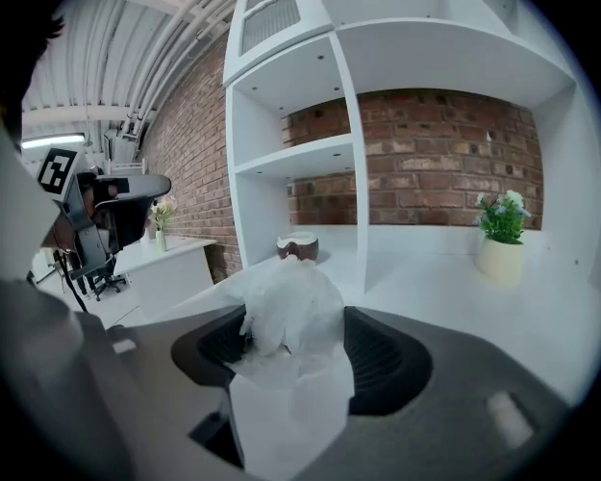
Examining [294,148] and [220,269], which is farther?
[220,269]

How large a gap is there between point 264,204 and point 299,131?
1.163 feet

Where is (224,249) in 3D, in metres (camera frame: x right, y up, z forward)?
(-0.494, -0.062, 0.883)

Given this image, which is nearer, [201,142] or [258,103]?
[258,103]

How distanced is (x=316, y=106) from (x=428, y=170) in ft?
1.49

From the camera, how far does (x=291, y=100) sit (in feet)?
1.08

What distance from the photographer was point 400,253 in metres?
0.36

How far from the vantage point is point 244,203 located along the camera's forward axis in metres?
0.33

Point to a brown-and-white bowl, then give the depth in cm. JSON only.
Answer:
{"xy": [298, 244], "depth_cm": 29.4}

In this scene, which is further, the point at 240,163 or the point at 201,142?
the point at 201,142

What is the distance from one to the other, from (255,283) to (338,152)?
24.1cm

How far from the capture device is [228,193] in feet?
2.44

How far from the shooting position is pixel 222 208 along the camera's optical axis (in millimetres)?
794

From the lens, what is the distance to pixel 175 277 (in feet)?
2.05

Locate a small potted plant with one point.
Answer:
(500, 239)

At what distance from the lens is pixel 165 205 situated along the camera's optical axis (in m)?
0.61

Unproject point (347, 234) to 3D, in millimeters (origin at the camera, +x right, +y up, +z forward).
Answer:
(145, 19, 436)

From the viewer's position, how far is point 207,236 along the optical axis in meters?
0.95

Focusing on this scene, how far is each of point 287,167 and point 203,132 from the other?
36.96 inches
